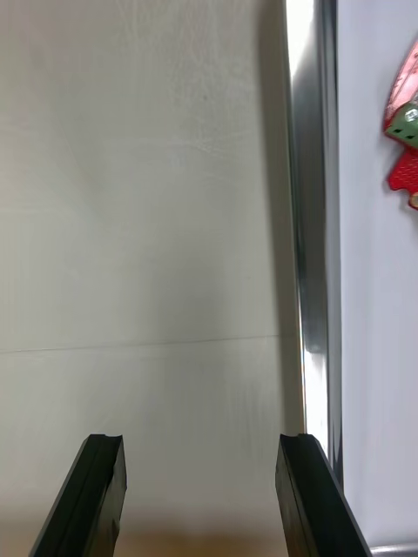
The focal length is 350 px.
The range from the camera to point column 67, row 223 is 15.5 centimeters.
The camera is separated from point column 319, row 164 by 13.4 centimeters.
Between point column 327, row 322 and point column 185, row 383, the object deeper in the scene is point column 185, row 383.
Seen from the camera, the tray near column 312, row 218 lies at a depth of 14.1 centimeters.
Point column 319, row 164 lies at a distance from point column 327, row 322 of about 7.0 centimeters.
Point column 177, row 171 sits 14.5 centimeters from the camera.
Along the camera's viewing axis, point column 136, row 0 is 12.6 centimeters out.
